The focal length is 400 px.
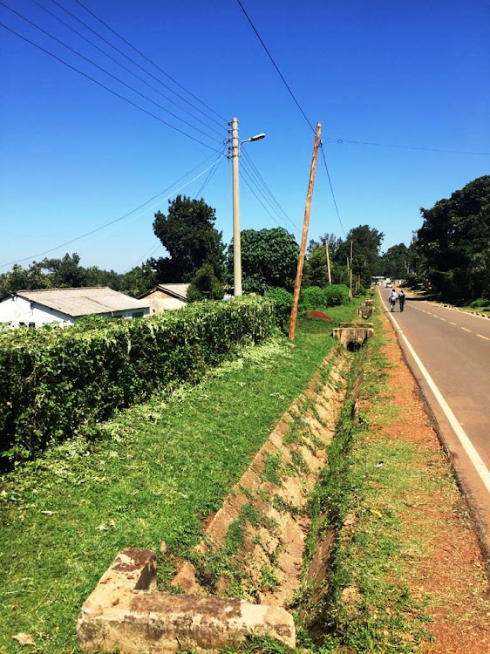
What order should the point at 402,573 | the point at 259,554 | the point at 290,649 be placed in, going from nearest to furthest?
1. the point at 290,649
2. the point at 402,573
3. the point at 259,554

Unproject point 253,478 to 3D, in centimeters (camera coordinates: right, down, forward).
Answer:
(13, 238, 631)

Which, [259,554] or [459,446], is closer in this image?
[259,554]

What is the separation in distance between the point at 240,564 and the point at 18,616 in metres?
2.38

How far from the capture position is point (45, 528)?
4.38 metres

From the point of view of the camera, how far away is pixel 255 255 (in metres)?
26.2

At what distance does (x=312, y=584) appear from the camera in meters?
4.69

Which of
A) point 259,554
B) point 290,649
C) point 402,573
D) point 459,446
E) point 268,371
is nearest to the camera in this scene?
point 290,649

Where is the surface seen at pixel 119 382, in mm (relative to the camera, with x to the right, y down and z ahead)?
(-2377, 1044, 7559)

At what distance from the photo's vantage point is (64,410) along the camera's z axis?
6262 mm

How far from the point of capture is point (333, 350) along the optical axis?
1808 centimetres

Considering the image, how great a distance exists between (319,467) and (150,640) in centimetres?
550

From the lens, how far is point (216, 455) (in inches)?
256

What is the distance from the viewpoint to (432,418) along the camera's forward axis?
768cm

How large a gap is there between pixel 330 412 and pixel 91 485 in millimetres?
7644

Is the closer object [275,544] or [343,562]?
[343,562]

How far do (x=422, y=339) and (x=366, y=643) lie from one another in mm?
16229

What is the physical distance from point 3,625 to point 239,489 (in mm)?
3185

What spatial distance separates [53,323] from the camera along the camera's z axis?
281 inches

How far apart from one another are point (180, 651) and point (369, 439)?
4.88m

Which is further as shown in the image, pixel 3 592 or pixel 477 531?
pixel 477 531

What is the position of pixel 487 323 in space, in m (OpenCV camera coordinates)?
(14.69, -0.24, 24.23)

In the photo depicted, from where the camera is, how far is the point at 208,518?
16.5 feet
